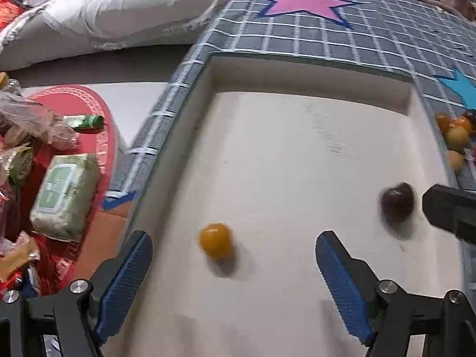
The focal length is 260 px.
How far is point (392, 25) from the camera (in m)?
0.341
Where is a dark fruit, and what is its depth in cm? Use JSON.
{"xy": [398, 201], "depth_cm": 14.6}
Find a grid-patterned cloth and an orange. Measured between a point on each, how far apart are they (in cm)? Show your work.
Grid-patterned cloth: at (395, 34), depth ≈ 32.1 cm
Orange: at (215, 235), depth ≈ 14.7 cm
Offset across the image ≈ 37.2 cm
Depth offset = 32.1 - 14.7 = 17.4 cm
Total distance = √(offset across the image² + depth offset²) = √(37.2² + 17.4²) = 41.1 cm
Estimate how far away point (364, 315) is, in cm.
6.2
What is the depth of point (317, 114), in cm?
22.1
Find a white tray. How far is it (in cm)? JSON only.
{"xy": [283, 152], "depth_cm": 20.0}
